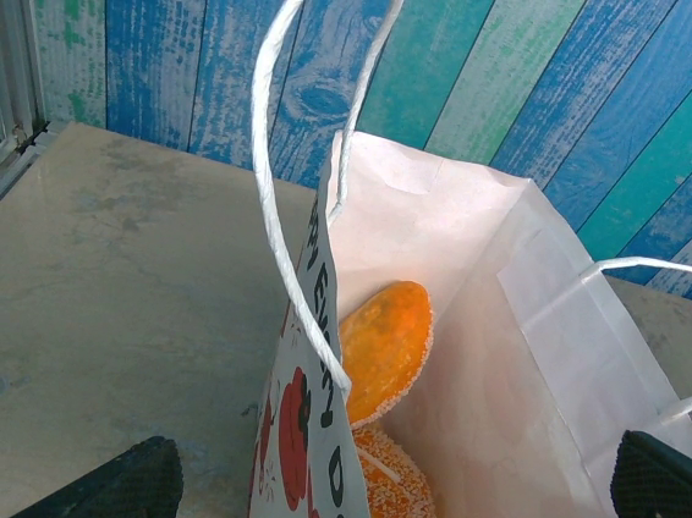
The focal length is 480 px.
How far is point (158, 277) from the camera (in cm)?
45.0
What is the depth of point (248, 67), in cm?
54.1
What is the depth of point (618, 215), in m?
0.73
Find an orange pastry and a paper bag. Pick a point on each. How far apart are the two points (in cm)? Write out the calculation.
Orange pastry: at (386, 335), depth ≈ 28.7 cm
Paper bag: at (542, 369), depth ≈ 23.7 cm
Difference across the image ≈ 7.9 cm
Depth difference = 28.7 - 23.7 = 5.0 cm
Distance = sqrt(difference across the image^2 + depth difference^2) = sqrt(7.9^2 + 5.0^2) = 9.3 cm
